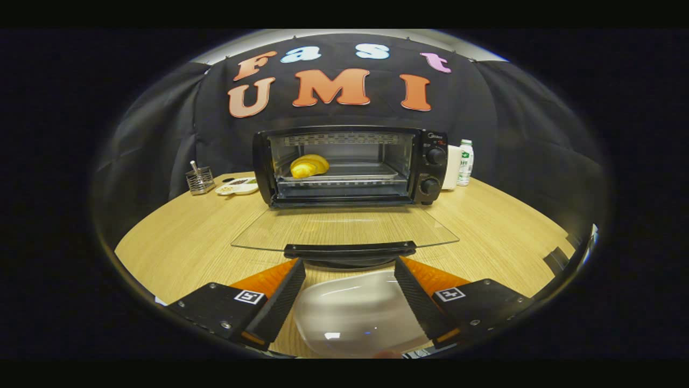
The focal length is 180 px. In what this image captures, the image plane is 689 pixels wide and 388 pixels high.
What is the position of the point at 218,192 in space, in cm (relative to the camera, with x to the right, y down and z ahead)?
(-41.2, -3.1, 44.6)

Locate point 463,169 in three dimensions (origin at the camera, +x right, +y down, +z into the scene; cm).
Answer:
(34.9, -11.1, 44.6)

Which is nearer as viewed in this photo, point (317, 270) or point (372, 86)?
point (317, 270)

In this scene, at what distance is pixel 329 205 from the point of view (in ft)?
1.09

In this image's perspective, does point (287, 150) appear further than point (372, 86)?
No

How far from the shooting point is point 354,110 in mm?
776

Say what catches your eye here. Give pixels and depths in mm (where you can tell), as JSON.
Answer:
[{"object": "toaster oven", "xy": [350, 166], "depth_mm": 437}, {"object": "bottle", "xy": [465, 162], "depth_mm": 433}, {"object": "small wire holder", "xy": [199, 179]}, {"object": "food", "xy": [309, 165], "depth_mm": 314}]

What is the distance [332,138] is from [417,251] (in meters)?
0.25

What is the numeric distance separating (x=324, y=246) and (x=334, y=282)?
4.6 centimetres

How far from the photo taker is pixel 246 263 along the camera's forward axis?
19.4 cm

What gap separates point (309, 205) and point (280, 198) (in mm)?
64

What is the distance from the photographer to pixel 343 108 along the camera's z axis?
2.532 ft

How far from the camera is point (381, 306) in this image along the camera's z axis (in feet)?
0.46

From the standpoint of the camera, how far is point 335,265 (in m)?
0.18

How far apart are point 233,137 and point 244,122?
0.14 meters

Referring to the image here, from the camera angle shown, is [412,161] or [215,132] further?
[215,132]

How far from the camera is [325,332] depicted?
0.11 m

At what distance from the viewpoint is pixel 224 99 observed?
709 mm
